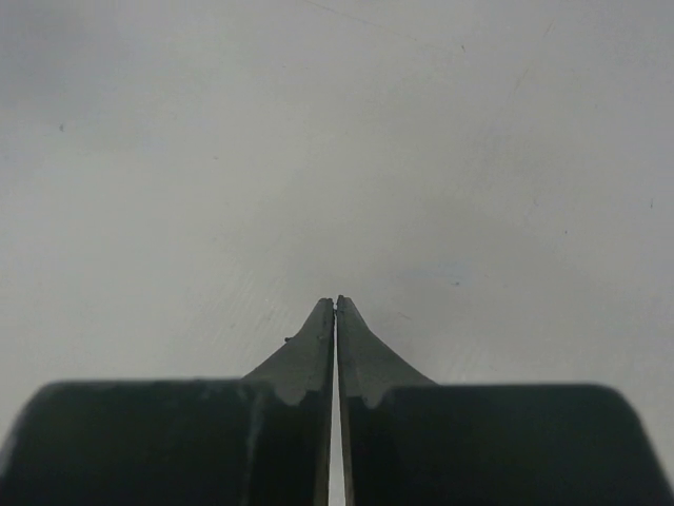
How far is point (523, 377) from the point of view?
230 mm

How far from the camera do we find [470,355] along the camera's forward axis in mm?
237

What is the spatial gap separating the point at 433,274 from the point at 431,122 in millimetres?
102

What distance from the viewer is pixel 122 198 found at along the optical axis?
0.962 ft

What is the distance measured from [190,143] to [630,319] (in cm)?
30.3

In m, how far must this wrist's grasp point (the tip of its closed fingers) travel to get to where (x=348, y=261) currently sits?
0.11

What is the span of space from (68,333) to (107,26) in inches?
9.67

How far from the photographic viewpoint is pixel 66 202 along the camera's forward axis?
0.30 metres

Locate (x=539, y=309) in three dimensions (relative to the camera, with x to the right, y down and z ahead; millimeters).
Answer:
(117, 29, 237)

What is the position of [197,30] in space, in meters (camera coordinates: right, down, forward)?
(-0.110, -0.178, 0.317)

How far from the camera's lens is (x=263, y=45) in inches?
12.03

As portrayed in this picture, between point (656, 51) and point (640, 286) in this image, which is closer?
point (640, 286)

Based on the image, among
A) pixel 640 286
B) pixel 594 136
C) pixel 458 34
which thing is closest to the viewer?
pixel 640 286

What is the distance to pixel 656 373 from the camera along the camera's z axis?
0.725 feet

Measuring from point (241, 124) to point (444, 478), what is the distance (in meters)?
0.30

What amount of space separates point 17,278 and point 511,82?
1.211ft

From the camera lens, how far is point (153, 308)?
27.1 cm

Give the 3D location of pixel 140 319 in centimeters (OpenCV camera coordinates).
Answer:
(-13.1, 4.0, 27.0)

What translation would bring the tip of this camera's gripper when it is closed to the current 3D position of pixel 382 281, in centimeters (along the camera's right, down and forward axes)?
(2.9, -0.3, 10.4)

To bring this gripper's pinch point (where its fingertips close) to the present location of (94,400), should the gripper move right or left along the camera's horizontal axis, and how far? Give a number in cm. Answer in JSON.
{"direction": "left", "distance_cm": 1.9}

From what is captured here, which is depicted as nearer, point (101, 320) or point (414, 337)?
point (414, 337)

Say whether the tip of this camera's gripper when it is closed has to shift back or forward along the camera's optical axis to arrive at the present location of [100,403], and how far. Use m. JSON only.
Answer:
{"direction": "back", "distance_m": 0.116}

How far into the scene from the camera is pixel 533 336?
0.768ft

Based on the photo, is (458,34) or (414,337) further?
(458,34)

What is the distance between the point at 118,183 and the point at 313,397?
291 mm

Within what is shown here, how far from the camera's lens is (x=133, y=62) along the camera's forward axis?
319 mm

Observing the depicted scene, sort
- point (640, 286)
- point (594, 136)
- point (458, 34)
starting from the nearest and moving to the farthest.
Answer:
point (640, 286), point (594, 136), point (458, 34)
